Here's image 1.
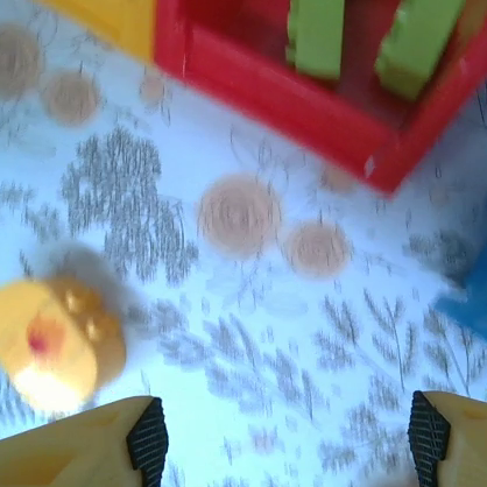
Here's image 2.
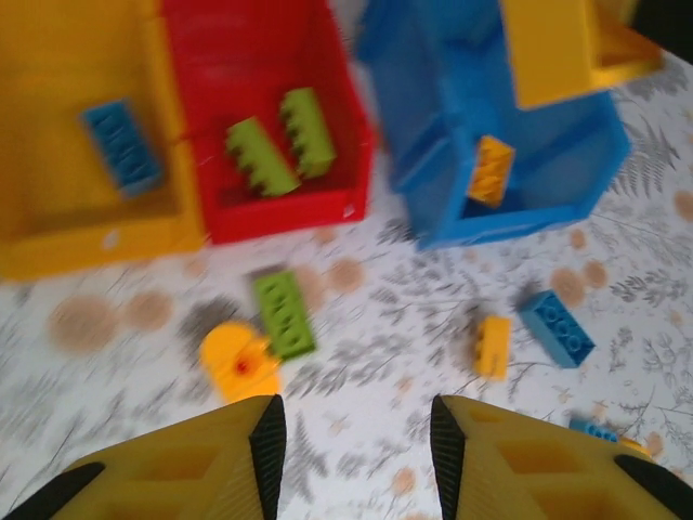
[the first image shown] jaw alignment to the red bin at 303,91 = 0.01 m to the right / 0.05 m up
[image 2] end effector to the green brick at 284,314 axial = 0.19 m
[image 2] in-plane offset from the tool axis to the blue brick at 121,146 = 0.16 m to the left / 0.01 m up
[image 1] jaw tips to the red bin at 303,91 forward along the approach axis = 0.12 m
